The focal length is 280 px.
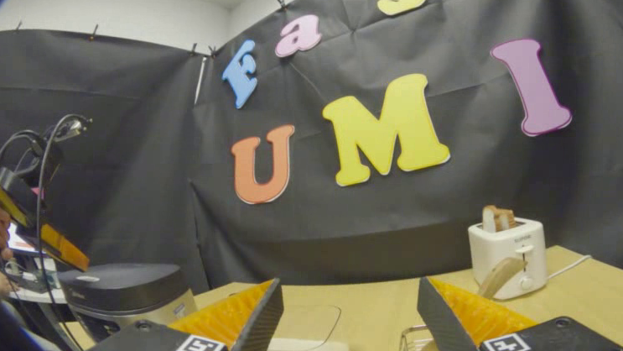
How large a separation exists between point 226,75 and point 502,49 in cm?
123.3

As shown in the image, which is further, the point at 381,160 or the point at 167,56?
the point at 167,56

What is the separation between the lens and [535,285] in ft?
1.146

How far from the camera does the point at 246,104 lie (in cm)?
118.4

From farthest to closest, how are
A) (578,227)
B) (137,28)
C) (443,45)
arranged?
1. (137,28)
2. (443,45)
3. (578,227)

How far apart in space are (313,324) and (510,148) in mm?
665

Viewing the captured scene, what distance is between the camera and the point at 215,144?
4.004 ft

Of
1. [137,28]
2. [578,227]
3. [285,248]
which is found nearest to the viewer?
[578,227]

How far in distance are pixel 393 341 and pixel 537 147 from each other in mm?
605

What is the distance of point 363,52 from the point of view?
33.63 inches

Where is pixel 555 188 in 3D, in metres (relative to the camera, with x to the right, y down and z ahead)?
(0.610, 0.034, 0.497)

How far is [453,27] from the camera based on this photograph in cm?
65.9

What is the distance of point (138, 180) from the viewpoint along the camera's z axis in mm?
1048

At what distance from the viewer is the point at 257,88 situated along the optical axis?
1.157 metres

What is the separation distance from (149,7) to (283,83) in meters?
1.822

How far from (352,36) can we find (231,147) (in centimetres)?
72.1

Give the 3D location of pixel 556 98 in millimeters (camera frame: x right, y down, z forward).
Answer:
(614, -232, 473)

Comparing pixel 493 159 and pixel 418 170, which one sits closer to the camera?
pixel 493 159

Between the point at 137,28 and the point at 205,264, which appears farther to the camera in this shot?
the point at 137,28

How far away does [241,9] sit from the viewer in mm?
2206

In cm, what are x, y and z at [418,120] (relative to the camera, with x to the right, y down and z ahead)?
(29.1, -17.4, 70.7)

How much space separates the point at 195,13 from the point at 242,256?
2.379 meters

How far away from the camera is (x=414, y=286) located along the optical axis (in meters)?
0.638
